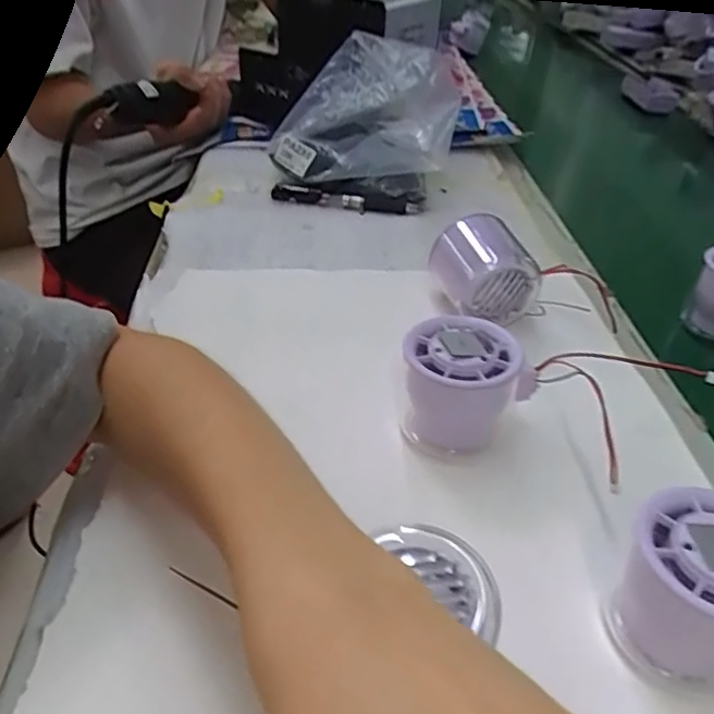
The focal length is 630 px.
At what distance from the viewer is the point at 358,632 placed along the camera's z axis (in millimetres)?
138

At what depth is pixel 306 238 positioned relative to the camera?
1.650 feet

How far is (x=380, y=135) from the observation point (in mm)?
587

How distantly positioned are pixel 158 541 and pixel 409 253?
0.286 meters

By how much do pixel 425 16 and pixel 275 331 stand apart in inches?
19.38

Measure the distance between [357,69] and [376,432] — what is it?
386 millimetres

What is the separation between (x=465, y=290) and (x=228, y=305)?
16.6 centimetres

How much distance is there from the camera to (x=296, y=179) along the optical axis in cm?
57.0

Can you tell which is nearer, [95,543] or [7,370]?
[7,370]

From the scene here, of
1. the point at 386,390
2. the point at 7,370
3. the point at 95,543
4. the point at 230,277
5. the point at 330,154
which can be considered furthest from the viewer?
the point at 330,154

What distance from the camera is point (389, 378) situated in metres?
0.376

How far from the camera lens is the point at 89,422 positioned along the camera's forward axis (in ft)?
0.873

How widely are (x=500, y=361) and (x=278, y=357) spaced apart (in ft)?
0.556

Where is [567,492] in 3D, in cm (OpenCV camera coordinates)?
(10.4, 6.7, 31.2)

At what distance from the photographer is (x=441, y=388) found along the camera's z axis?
29.7 centimetres

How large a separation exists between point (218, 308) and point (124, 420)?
0.202 m

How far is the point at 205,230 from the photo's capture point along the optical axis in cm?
51.1

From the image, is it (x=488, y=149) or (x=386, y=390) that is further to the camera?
(x=488, y=149)

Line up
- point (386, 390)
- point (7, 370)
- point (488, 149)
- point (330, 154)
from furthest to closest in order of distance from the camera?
point (488, 149) → point (330, 154) → point (386, 390) → point (7, 370)

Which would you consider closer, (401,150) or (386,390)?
(386,390)

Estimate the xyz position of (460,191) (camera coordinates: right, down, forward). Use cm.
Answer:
(9.6, -15.4, 58.4)

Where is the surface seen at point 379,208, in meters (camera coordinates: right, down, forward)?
(0.020, -0.133, 0.566)

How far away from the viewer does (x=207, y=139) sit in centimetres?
70.2
